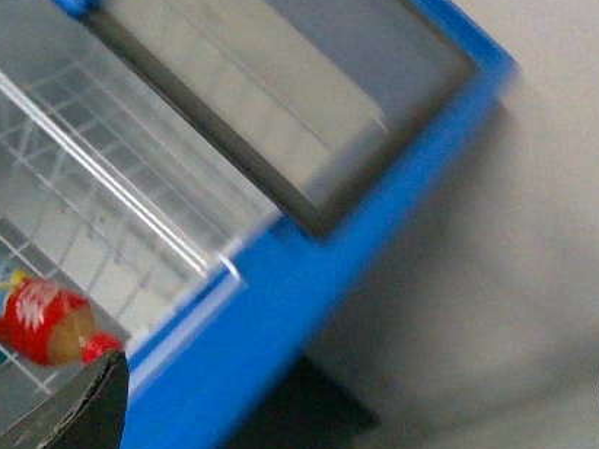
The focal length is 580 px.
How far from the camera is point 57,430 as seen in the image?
7.8 cm

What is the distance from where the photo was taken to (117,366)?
0.096 meters

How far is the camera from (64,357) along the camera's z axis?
433mm

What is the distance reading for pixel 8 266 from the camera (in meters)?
0.471

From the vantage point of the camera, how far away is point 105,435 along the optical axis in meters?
0.088

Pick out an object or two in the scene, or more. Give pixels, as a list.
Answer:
- wire basket (22,177)

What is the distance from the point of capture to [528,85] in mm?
533

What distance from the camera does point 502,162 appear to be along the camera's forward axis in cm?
59.0
